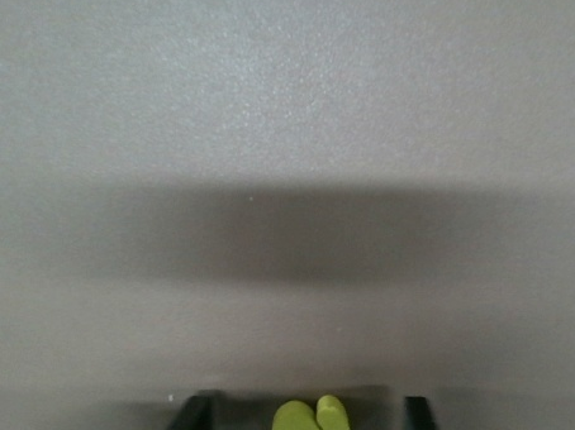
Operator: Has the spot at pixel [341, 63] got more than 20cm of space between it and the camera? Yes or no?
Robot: no
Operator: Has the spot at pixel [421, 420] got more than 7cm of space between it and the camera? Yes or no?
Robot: yes
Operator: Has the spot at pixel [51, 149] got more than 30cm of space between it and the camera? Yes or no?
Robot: no
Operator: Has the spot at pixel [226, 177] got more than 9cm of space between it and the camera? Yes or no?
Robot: yes
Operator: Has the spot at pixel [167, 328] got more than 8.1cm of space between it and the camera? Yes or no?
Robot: yes
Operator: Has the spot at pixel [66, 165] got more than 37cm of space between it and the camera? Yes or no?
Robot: no
